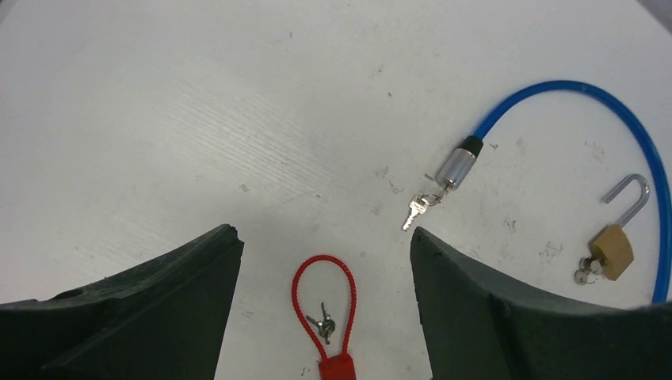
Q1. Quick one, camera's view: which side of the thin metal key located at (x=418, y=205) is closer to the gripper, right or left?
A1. Left

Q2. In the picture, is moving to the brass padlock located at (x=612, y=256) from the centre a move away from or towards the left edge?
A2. Away from

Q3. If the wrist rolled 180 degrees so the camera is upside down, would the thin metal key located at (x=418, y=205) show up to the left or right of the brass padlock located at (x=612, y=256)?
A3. Right

